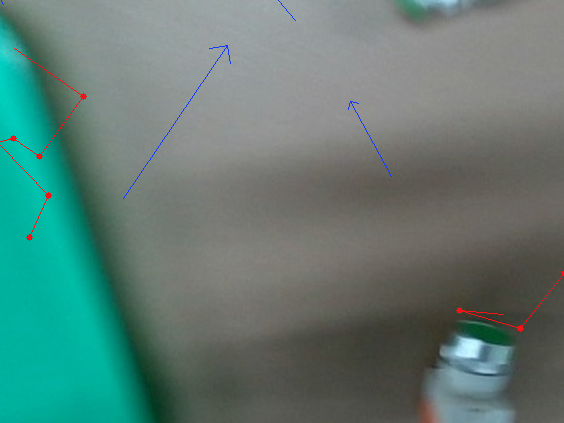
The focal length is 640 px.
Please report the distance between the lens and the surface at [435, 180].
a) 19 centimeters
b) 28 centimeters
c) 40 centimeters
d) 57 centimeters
b
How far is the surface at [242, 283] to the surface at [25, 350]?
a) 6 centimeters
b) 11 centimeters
b
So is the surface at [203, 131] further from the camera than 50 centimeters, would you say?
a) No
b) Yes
a
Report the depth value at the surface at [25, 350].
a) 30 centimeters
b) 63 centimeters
a
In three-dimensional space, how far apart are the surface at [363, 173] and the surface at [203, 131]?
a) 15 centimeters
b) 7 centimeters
b
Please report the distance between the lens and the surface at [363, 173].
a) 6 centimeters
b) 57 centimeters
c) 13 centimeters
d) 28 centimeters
d
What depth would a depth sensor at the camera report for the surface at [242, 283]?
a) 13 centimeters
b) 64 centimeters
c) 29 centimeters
c
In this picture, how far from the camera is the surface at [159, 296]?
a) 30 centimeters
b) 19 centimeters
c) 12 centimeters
a
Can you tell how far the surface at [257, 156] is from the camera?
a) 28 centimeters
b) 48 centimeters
a
